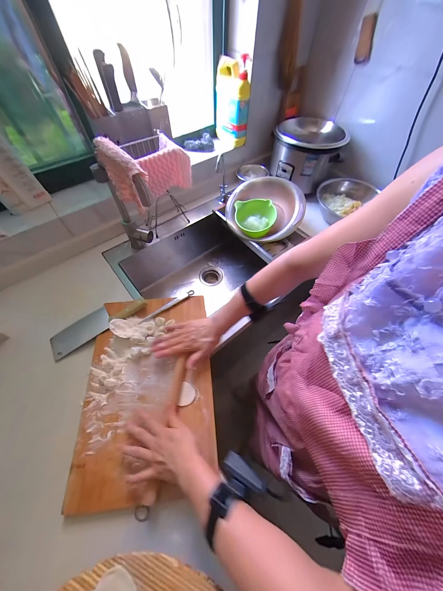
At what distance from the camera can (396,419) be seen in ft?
0.553

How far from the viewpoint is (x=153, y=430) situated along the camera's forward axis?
433 mm

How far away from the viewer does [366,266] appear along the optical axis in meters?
0.230

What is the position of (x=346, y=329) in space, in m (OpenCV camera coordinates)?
(0.132, 0.036, 0.218)

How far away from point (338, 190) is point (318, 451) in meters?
0.964

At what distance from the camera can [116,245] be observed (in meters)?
0.765

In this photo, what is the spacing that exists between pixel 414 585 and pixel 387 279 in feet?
0.707

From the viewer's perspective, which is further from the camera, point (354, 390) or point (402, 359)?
point (354, 390)

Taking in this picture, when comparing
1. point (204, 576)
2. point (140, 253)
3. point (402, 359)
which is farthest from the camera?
point (140, 253)

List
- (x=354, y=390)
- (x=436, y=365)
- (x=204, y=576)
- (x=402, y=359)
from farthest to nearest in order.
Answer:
(x=204, y=576) → (x=354, y=390) → (x=402, y=359) → (x=436, y=365)

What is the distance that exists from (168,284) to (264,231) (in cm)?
47.3

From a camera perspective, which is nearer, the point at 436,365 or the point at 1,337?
the point at 436,365

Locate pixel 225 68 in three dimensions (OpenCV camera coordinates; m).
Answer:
(0.013, -0.772, 0.703)

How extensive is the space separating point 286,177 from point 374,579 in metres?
1.000

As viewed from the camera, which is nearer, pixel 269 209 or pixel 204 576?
pixel 204 576

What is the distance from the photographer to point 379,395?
0.184 metres

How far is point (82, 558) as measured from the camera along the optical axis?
0.370m

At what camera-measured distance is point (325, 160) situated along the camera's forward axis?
2.547ft

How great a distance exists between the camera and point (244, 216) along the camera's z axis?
815 mm

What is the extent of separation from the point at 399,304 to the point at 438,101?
0.902 meters

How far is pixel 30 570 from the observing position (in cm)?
36.1

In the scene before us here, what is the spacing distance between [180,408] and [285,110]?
1.159 metres

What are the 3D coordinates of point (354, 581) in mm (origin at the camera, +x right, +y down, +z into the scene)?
(107, 231, 166)
